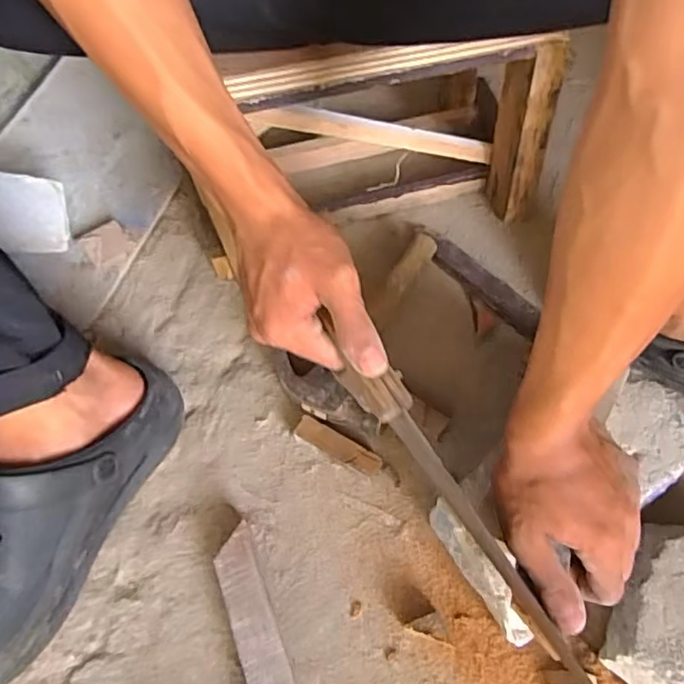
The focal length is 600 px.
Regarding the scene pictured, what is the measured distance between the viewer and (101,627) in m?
0.463

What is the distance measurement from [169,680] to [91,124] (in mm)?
632

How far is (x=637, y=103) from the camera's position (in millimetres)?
188

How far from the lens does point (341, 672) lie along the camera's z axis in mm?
418

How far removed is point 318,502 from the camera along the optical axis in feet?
1.633

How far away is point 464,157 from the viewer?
2.091 feet

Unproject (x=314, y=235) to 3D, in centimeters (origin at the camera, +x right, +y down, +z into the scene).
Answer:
(-1.2, -5.9, 36.4)

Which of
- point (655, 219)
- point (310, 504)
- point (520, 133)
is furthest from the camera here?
point (520, 133)

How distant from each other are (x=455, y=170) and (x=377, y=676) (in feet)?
1.642

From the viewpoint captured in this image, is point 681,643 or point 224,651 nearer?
point 681,643

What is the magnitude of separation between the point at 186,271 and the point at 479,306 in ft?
1.011

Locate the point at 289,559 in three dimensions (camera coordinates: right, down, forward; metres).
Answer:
(-0.039, 0.174, 0.473)

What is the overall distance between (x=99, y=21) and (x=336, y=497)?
1.136ft

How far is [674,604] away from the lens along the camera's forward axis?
1.164ft

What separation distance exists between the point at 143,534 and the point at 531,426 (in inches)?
13.37

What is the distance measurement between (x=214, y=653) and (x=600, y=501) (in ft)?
0.999

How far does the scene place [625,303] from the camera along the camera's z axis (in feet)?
0.756

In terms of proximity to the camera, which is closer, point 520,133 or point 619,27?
point 619,27

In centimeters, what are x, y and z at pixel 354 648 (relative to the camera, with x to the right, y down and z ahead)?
(1.1, 22.9, 42.7)

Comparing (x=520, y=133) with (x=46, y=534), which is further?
(x=520, y=133)

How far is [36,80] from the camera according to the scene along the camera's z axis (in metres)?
0.842

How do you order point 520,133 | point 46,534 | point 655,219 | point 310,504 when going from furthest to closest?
point 520,133, point 310,504, point 46,534, point 655,219

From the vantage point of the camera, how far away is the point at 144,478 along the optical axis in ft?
1.719
